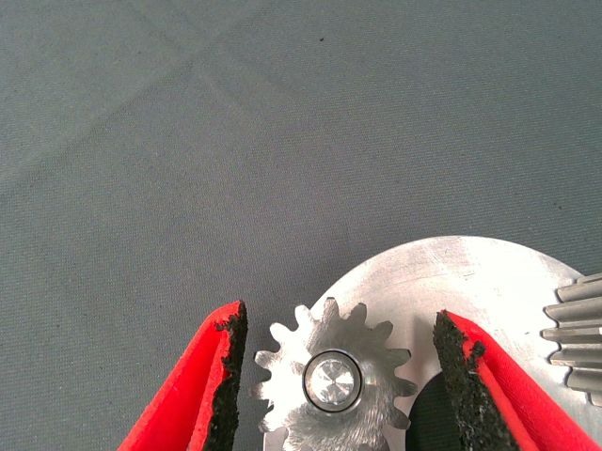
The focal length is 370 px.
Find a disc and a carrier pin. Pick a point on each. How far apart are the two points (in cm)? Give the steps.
Disc: at (451, 281), depth ~ 12.2 cm
Carrier pin: at (334, 383), depth ~ 8.3 cm
Offset across the image ~ 4.6 cm
Depth offset = 12.2 - 8.3 = 3.9 cm
Total distance = sqrt(offset across the image**2 + depth offset**2) = sqrt(4.6**2 + 3.9**2) = 6.0 cm
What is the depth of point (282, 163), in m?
0.14
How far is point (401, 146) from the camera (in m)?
0.15
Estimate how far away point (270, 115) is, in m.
0.15
